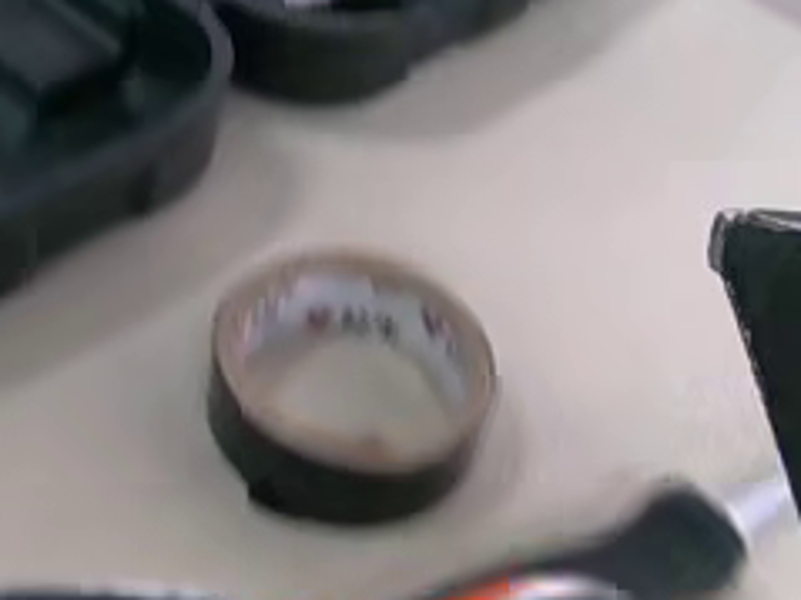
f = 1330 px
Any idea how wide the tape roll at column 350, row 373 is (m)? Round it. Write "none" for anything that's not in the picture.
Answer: 0.05 m
